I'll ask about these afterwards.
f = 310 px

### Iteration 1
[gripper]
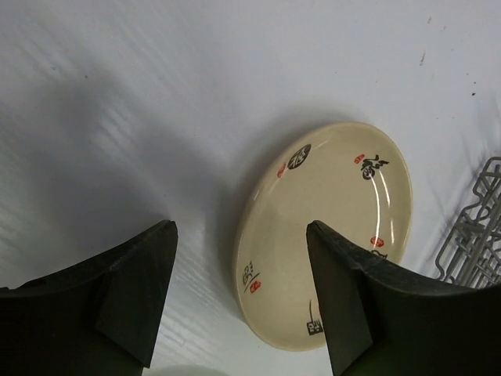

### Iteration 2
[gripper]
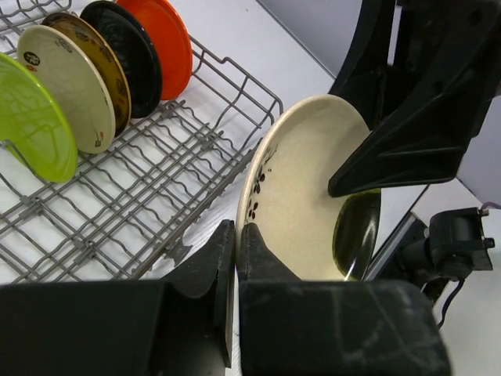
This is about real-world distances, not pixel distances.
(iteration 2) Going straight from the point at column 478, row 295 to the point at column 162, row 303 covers 26.5in.
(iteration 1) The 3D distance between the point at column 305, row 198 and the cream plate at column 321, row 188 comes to 0.5in.
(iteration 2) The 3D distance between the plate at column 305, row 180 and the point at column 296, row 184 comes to 0.3in.
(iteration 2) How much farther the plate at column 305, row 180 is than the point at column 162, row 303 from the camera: 6.1in.
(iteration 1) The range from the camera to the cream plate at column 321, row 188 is 7.6in.
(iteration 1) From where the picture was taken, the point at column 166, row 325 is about 6.2in away.
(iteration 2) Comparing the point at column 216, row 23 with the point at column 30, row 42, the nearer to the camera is the point at column 30, row 42.
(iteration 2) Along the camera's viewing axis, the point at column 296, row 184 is 7.4in out.
